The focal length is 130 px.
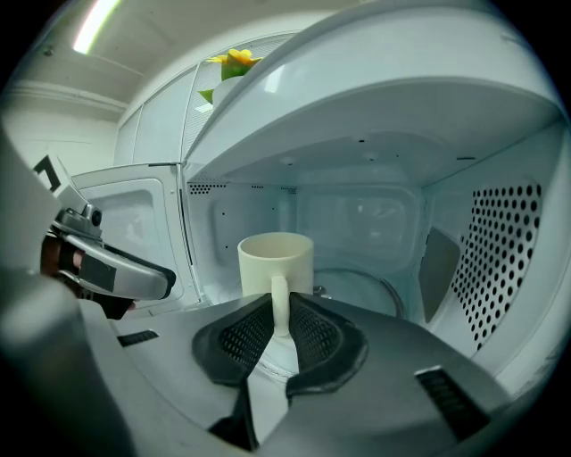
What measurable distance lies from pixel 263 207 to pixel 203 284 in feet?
0.64

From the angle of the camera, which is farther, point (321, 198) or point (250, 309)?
point (321, 198)

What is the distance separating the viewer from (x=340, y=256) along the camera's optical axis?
0.982 feet

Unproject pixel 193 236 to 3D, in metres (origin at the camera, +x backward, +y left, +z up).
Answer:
(-0.181, 0.139, -0.015)

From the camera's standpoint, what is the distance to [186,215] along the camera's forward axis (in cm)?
17.2

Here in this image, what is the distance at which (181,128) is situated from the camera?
2.636 ft

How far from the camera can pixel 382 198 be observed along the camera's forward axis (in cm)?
22.7

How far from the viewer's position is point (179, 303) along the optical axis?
174 mm

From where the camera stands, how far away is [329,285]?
0.691ft

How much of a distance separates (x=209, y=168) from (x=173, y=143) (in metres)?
1.33

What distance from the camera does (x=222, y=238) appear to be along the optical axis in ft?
0.79

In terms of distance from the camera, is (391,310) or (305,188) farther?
(305,188)

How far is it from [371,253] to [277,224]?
0.23m

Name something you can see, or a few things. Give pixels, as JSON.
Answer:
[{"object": "glass turntable", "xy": [380, 286]}, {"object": "cream cup", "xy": [275, 259]}]

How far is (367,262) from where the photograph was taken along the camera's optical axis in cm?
25.5

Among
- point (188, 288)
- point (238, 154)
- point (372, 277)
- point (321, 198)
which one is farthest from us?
point (321, 198)

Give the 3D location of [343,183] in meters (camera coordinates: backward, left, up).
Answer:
(-0.269, -0.124, 0.093)

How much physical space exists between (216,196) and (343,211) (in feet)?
0.85
